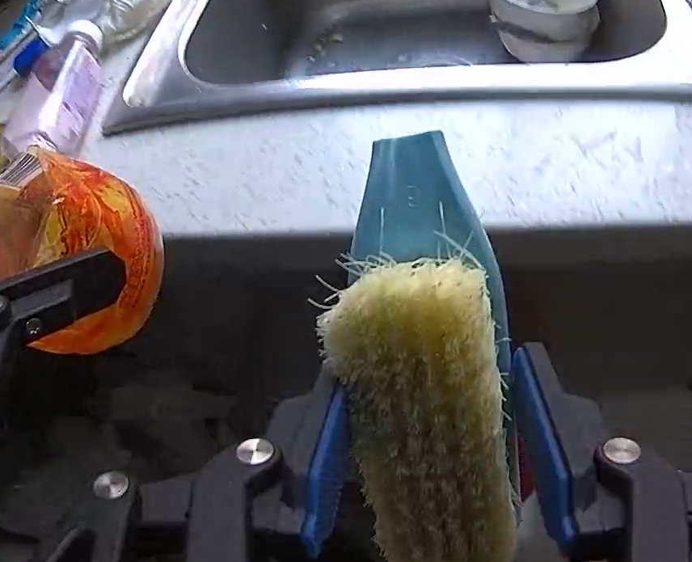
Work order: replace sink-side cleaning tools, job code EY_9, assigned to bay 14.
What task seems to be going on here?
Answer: A gripper is holding a scrub brush near a kitchen sink, seemingly to clean or move it.
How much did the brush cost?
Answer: Can't tell from the photo
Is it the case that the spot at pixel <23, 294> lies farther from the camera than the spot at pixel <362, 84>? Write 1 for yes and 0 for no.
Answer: 0
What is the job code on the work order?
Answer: EY_9
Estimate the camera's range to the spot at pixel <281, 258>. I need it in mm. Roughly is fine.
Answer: 294 millimeters
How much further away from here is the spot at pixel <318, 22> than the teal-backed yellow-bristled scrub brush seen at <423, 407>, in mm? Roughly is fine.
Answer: 490 millimeters
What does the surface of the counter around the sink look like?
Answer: It is a pale, whitish surface with fine darker speckles.
